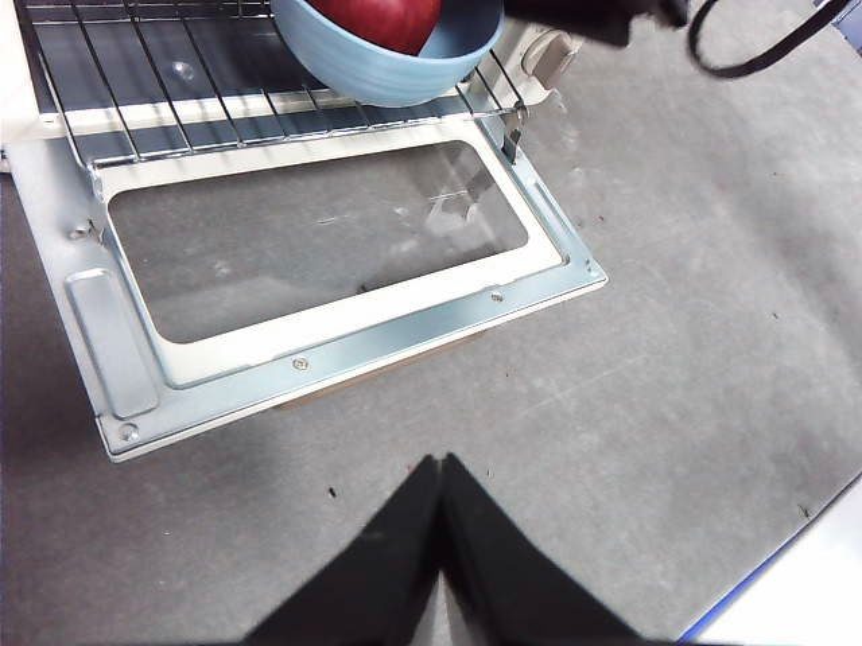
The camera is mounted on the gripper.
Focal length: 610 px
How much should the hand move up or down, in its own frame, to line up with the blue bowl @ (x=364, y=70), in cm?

up by 8.1 cm

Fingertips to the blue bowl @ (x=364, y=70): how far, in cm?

21.2 cm

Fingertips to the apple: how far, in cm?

24.8 cm

